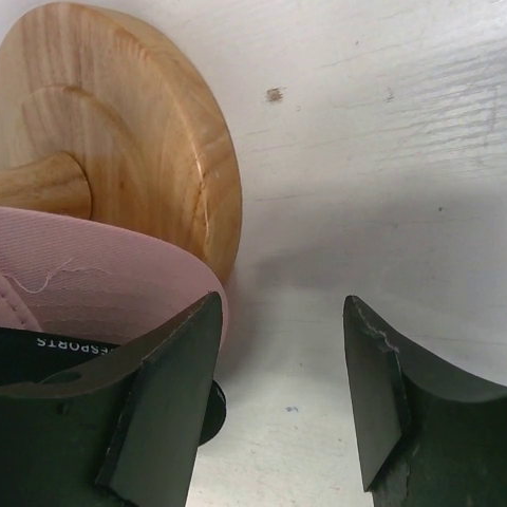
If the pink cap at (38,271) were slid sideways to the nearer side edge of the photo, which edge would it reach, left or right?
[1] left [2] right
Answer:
[1]
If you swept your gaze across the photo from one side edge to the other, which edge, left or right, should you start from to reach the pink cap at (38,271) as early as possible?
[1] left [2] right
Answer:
[1]
